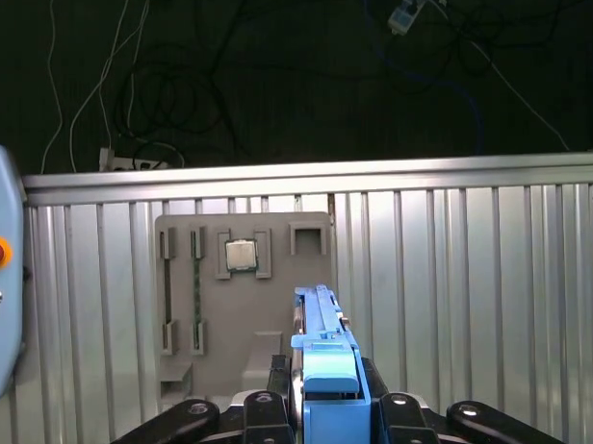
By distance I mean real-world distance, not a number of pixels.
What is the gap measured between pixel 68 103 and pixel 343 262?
126.9cm

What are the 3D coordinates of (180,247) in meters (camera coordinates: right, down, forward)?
(-0.136, 0.030, 0.446)

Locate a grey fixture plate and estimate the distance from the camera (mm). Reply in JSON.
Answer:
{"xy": [243, 308], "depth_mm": 450}

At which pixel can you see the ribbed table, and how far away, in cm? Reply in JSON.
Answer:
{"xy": [473, 308], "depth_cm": 46.1}

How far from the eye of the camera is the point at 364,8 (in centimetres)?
128.8

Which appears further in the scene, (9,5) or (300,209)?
(9,5)

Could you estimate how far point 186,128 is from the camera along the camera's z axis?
4.242 ft

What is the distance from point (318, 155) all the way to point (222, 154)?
0.32m

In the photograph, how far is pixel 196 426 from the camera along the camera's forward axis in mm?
96

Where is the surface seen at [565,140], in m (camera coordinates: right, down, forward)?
(0.938, -0.283, 1.307)

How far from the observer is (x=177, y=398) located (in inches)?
16.57

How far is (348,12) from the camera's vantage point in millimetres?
1289

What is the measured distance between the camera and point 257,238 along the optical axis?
441 millimetres

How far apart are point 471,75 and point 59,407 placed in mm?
1424

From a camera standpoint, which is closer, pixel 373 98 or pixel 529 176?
pixel 529 176

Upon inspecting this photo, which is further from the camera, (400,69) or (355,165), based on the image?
(400,69)

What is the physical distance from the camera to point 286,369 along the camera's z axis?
0.440ft

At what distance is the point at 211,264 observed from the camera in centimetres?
44.8

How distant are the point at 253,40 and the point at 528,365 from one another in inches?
48.29

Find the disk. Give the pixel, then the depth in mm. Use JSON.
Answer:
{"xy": [321, 321], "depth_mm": 178}
